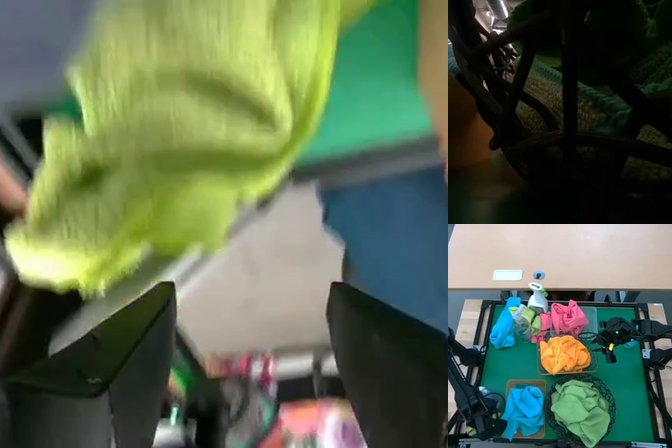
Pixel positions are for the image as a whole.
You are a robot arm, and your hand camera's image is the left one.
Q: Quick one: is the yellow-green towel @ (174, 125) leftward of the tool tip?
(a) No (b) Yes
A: b
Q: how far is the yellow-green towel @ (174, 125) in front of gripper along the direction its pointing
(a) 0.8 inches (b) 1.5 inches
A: a
